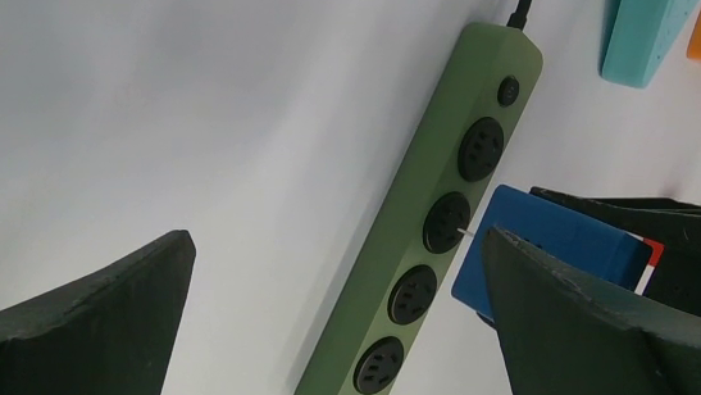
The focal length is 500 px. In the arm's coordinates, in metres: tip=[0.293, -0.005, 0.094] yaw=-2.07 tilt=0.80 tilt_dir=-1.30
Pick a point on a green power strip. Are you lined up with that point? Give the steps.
Green power strip: pixel (485, 87)
Going straight down, the gripper lands at: (225, 161)
Gap right in the picture ~ 0.134 m
Gap up in the picture ~ 0.017 m
Picture right, in the arm's axes = (cos(yaw), sin(yaw)) = (cos(-2.07), sin(-2.07)) = (-0.479, -0.878)
Picture up, in the arm's axes = (-sin(yaw), cos(yaw)) = (0.878, -0.479)
Move = gap right * picture right + gap up * picture up = 0.134 * (-0.479, -0.878) + 0.017 * (0.878, -0.479) = (-0.049, -0.126) m
New position = tip + move = (0.293, -0.005) + (-0.049, -0.126) = (0.244, -0.131) m
Length of the move = sqrt((-0.049)**2 + (-0.126)**2) = 0.135 m
Lined up (within 0.02 m)? 0.135 >= 0.02, so no
